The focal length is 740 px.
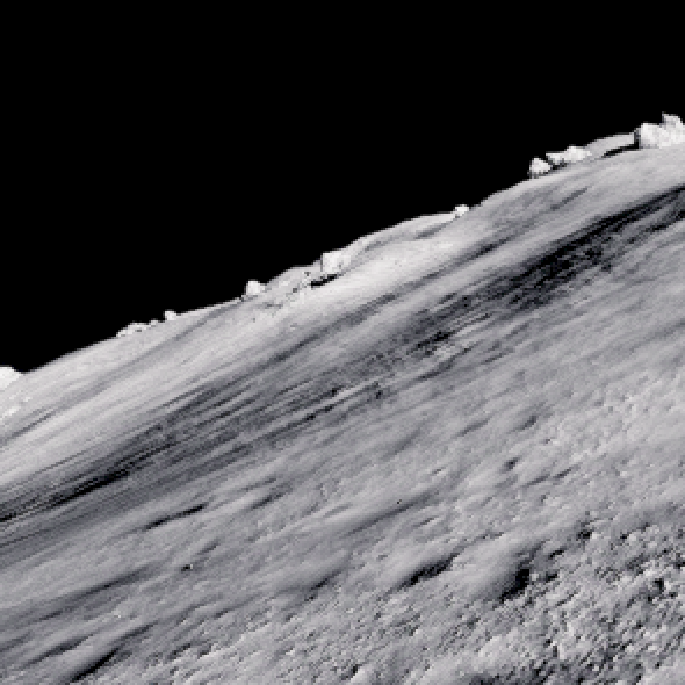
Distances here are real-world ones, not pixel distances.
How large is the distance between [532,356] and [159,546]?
23.2 feet

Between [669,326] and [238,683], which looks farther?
[669,326]

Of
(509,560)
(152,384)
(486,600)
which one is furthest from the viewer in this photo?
(152,384)

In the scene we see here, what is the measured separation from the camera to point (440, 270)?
141 ft

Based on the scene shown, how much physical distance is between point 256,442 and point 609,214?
22032 mm

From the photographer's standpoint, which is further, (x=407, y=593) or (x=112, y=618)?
(x=112, y=618)

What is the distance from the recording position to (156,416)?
32343 millimetres

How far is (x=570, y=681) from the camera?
16.1 feet

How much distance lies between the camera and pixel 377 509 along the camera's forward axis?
367 inches

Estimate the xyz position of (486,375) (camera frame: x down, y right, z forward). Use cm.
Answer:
(55, 270, 1374)

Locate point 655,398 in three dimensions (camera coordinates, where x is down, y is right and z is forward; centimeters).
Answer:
(67, 395, 922)

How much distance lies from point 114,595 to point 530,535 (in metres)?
5.40

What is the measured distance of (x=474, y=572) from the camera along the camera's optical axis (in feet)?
22.2

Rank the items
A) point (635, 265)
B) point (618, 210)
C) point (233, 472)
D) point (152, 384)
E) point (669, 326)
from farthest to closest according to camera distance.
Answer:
point (152, 384)
point (618, 210)
point (635, 265)
point (233, 472)
point (669, 326)

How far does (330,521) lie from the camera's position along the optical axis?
375 inches

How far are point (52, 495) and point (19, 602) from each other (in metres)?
12.4

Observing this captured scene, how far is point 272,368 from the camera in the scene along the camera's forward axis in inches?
1250

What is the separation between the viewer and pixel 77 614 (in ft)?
31.2

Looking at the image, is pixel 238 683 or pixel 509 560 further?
pixel 509 560

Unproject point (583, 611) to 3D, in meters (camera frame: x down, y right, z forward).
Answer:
(1.93, 1.78, 5.57)

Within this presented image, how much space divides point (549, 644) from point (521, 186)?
220ft

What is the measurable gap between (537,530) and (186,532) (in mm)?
6018

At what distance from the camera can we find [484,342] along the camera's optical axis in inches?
654
